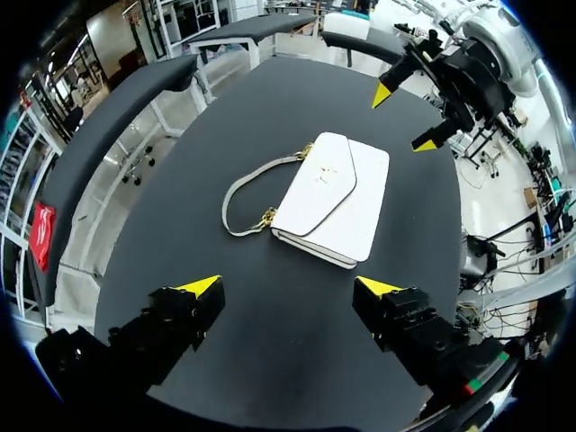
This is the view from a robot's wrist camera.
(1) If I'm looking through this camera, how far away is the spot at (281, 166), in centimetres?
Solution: Around 34.5 cm.
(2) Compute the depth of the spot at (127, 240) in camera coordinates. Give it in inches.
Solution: Around 11.3 in.
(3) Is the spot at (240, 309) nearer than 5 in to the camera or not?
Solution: No.
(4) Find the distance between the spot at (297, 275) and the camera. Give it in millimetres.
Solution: Around 269 mm.
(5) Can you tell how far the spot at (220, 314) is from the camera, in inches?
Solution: Around 9.6 in.
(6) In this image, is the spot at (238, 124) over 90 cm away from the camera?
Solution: No.
